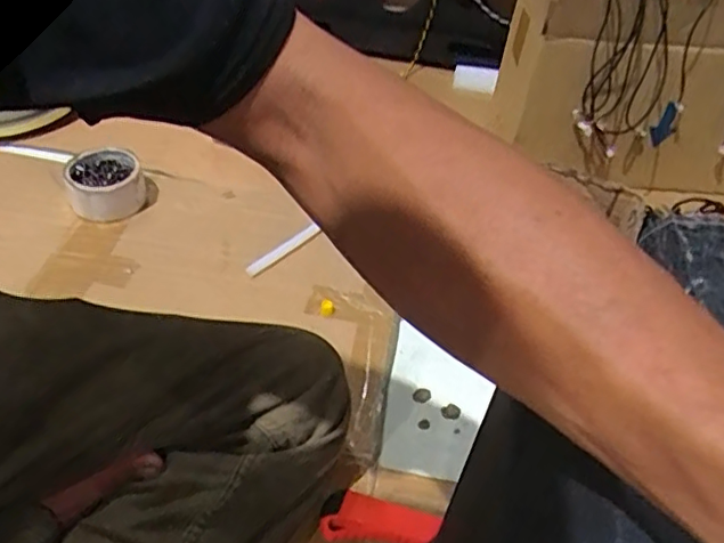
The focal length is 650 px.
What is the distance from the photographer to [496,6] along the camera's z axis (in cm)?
111.1

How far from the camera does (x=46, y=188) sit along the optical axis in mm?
818

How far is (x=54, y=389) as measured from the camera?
1.463 feet

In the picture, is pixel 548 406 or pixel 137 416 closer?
pixel 548 406

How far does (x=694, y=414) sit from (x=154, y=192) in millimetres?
776

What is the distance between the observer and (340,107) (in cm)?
24.4

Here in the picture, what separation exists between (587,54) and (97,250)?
63.8cm

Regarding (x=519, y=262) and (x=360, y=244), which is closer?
(x=519, y=262)

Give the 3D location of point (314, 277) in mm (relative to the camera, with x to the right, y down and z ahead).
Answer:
(-55, 7, 744)

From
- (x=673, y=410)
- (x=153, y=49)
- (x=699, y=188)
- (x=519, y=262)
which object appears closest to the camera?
(x=673, y=410)

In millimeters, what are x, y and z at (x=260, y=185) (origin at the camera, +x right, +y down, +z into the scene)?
(-134, -113, 860)

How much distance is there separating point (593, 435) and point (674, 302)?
0.151 feet

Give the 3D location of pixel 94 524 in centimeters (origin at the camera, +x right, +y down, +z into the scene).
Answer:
(-17.9, 16.9, 43.6)

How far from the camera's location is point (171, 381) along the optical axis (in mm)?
478

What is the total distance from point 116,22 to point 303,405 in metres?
0.319

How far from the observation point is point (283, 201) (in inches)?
32.63

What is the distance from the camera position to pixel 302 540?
0.518 metres

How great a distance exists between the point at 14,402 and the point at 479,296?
36.0 cm

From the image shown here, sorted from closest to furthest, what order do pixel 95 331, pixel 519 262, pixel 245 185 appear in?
pixel 519 262 → pixel 95 331 → pixel 245 185

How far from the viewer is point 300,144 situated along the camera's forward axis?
0.258m

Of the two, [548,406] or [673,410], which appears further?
[548,406]

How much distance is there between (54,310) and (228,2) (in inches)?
13.65

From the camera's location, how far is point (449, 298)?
0.713 feet
